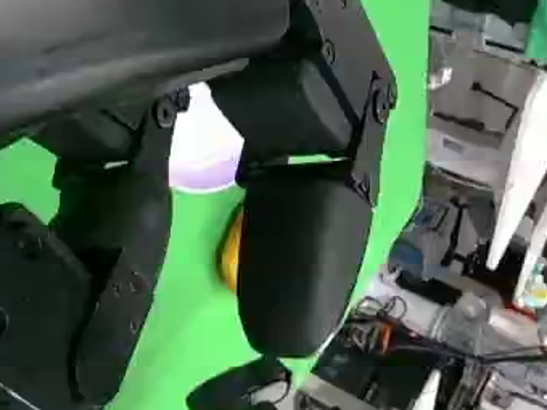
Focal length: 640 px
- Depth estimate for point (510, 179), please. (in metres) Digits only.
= 1.27
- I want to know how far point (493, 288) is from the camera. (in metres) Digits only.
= 2.85
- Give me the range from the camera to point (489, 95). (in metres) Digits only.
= 3.32
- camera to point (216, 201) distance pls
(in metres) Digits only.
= 0.48
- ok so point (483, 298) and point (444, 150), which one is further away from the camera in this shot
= point (483, 298)
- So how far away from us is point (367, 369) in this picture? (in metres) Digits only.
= 2.75
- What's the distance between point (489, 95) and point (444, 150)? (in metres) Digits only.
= 2.10
